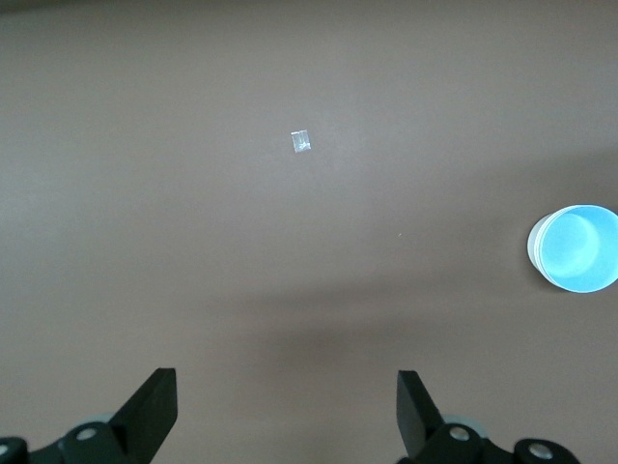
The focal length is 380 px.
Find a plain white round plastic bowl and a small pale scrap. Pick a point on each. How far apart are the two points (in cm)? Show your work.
Plain white round plastic bowl: at (574, 241), depth: about 55.2 cm
Small pale scrap: at (299, 137), depth: about 56.4 cm
Offset in the image plane: about 43.7 cm
Depth offset = 56.4 - 55.2 = 1.2 cm
Straight-line distance = sqrt(offset in the image plane^2 + depth offset^2) = sqrt(43.7^2 + 1.2^2) = 43.7 cm
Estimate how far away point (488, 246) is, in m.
0.56
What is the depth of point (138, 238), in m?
0.59
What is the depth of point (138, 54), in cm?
56.6
